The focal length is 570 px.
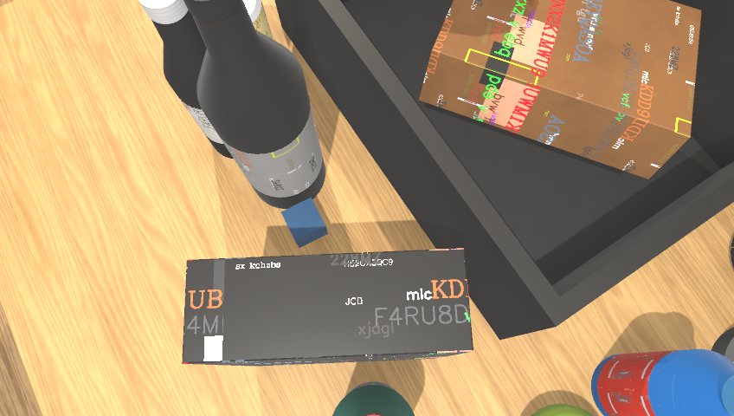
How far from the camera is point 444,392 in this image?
519 millimetres

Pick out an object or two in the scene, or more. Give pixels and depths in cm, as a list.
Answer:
- cube [305, 222]: 53.2 cm
- box [326, 308]: 33.2 cm

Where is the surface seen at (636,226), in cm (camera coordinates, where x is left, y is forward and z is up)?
(-26.4, 55.7, -1.8)

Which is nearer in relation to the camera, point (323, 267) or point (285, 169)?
point (323, 267)

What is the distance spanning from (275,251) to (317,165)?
0.329ft

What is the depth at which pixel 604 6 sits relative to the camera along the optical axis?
46.4 cm

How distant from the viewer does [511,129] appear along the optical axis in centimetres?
46.3

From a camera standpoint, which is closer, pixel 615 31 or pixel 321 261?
pixel 321 261

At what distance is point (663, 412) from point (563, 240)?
0.638 ft

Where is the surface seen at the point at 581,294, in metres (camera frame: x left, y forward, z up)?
(-0.141, 0.373, -0.057)

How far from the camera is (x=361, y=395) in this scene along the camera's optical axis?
383 millimetres

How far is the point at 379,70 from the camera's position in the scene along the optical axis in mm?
420

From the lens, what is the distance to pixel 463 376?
1.715 ft

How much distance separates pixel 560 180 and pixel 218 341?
38.5cm

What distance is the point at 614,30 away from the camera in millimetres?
450

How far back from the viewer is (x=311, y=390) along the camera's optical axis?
20.49 inches

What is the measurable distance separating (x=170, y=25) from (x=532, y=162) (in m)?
0.365

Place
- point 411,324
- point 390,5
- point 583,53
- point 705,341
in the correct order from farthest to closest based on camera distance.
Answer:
point 390,5, point 705,341, point 583,53, point 411,324
